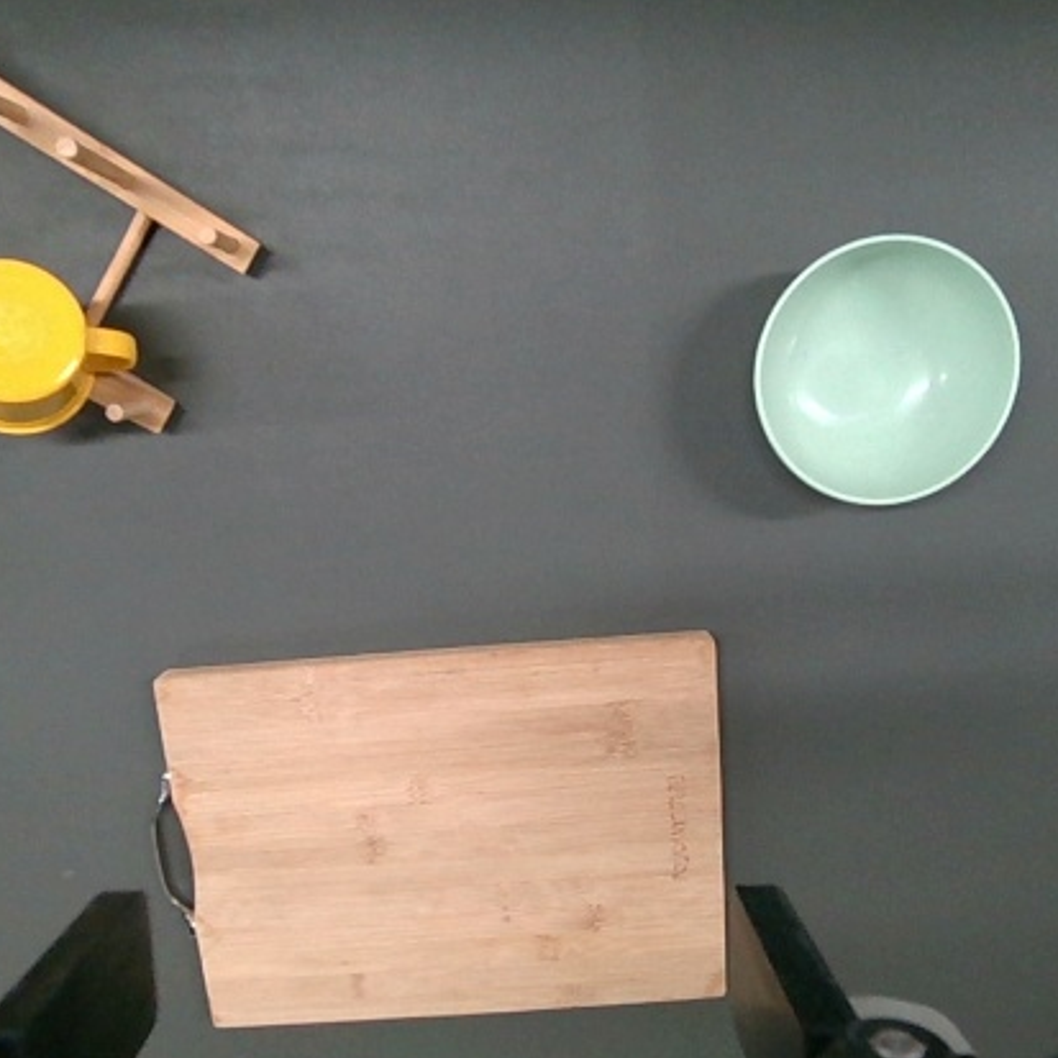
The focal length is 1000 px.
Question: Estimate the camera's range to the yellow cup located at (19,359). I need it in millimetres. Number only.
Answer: 454

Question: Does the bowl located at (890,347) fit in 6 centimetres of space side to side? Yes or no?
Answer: No

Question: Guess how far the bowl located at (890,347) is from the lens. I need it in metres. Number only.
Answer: 0.540

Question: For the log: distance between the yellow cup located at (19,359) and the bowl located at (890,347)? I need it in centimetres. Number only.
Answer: 44.3

